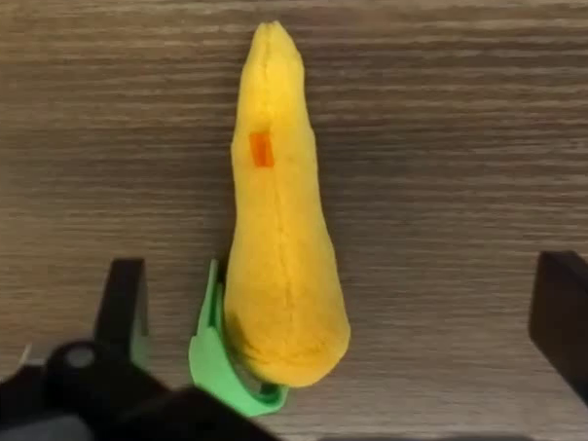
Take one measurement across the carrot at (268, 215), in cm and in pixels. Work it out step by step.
Real span ~ 9.2 cm
Edge pixels: (243, 70), (298, 388)
Span in pixels = sqrt((298 - 243)**2 + (388 - 70)**2) = 323 px
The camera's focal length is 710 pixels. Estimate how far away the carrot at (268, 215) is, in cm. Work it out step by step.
Distance from the camera = focal length * real span / span in pixels = 710 * 9.2 / 323 = 20.2 cm
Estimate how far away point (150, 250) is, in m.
0.272
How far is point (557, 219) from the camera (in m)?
0.252
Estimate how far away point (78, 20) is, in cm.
24.5
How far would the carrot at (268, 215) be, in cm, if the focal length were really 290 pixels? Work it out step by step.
Distance from the camera = focal length * real span / span in pixels = 290 * 9.2 / 323 = 8.3 cm
